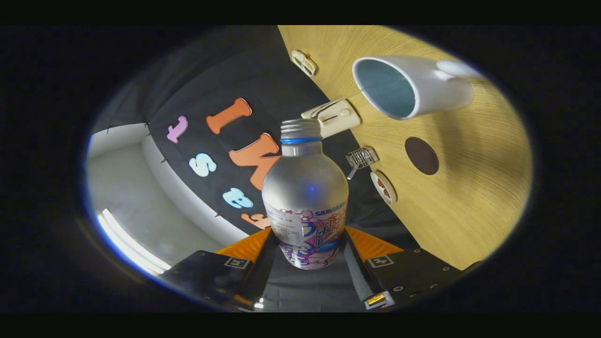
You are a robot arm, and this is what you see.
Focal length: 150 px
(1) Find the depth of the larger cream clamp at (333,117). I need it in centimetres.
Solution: Around 44.4 cm.
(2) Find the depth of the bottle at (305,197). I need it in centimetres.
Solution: Around 9.3 cm.
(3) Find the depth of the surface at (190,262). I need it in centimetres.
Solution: Around 6.1 cm.
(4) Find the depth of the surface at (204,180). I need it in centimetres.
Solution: Around 94.0 cm.
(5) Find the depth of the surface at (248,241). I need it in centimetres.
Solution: Around 11.2 cm.
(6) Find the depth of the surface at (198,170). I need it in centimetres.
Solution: Around 87.9 cm.
